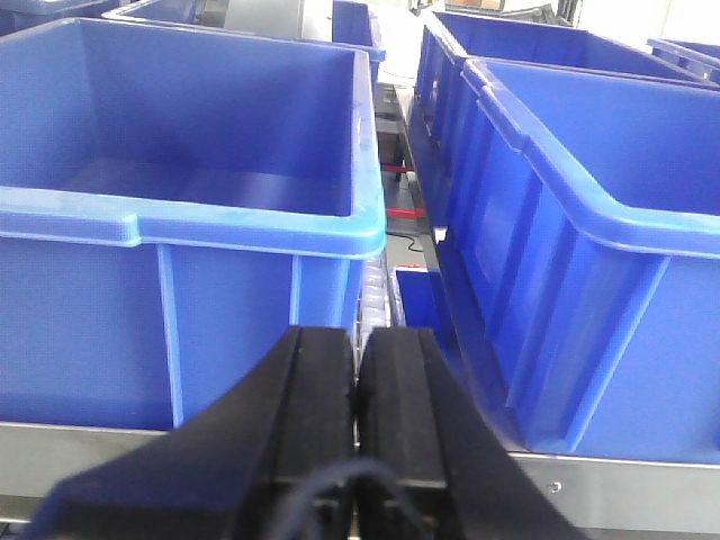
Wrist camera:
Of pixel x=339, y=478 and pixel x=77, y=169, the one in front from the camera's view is pixel x=339, y=478.
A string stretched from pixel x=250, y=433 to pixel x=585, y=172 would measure 27.0cm.
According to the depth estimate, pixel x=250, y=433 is 7.5cm from the camera.
